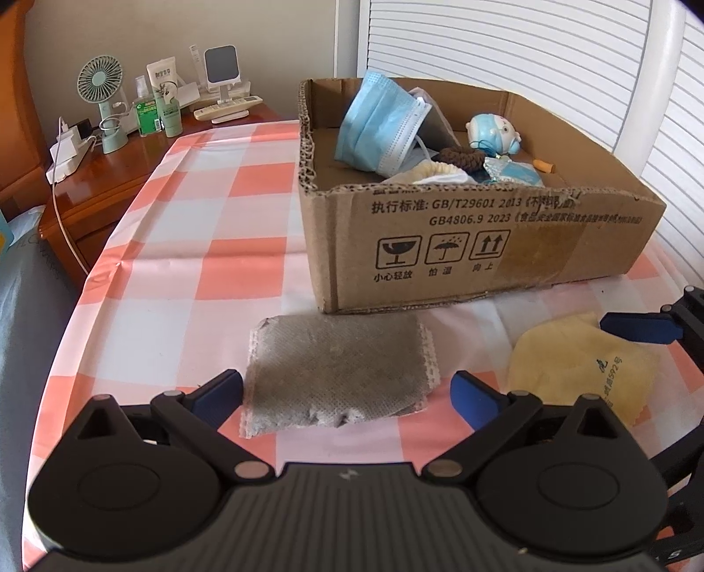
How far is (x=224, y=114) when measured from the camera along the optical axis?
52.5 cm

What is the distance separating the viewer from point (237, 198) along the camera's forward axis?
253mm

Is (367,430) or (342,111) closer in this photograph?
(367,430)

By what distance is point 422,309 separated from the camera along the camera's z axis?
7.10 inches

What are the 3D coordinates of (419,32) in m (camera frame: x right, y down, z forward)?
(0.163, -0.591, 0.544)

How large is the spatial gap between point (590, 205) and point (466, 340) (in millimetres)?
104

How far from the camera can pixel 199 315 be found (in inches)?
6.94

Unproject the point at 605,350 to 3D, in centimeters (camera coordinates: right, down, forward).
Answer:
(14.7, 3.1, 14.3)

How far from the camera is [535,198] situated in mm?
132

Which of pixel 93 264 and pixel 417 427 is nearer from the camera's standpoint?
pixel 417 427

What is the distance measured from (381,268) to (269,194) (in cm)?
14.8

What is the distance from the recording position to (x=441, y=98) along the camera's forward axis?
310 millimetres

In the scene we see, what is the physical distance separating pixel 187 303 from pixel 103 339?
0.062 metres

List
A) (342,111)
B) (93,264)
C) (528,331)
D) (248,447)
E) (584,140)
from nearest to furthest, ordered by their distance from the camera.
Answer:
1. (248,447)
2. (528,331)
3. (584,140)
4. (342,111)
5. (93,264)

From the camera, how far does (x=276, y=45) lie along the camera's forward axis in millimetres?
673

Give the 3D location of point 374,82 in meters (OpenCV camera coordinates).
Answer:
(0.022, -0.171, 0.223)

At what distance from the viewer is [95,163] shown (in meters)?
0.459

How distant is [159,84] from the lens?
414 millimetres

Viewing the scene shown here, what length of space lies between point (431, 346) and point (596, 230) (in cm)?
12.6

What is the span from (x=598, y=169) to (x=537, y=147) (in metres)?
0.097

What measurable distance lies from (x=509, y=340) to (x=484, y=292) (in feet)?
0.105

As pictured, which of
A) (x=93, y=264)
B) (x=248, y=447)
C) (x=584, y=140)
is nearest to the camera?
(x=248, y=447)
